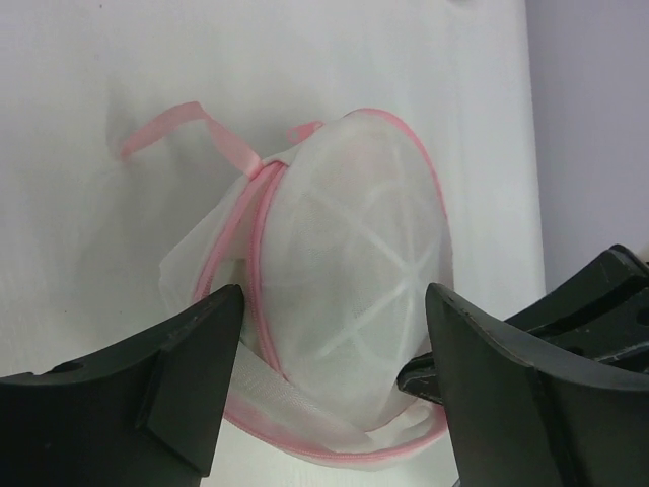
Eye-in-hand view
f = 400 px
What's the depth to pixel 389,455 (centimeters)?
~17.9 cm
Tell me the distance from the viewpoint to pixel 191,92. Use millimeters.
~191 mm
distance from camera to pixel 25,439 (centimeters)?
~5.2 cm
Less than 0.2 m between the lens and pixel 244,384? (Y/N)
Y
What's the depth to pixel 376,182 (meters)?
~0.174 m
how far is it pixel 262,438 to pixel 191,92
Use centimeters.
~15.9 cm
